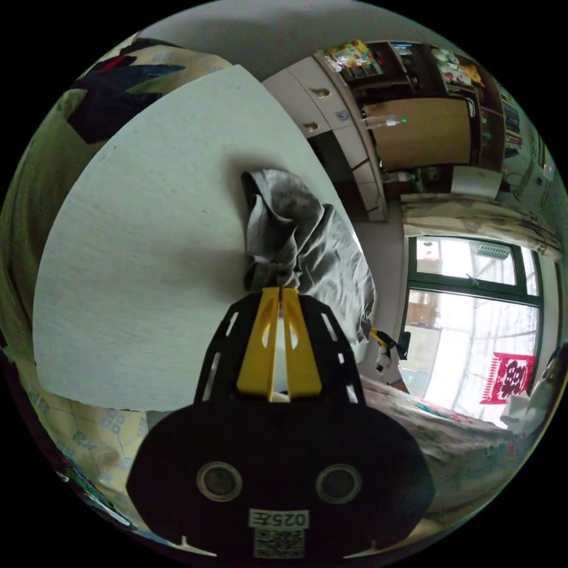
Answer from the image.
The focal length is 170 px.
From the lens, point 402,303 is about 1.31 metres away.
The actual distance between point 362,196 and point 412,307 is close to 1.35 metres.
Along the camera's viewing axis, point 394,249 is 1.43 metres out.
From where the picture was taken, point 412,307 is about 1.61 metres away.
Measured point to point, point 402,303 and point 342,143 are 1.41 metres apart.
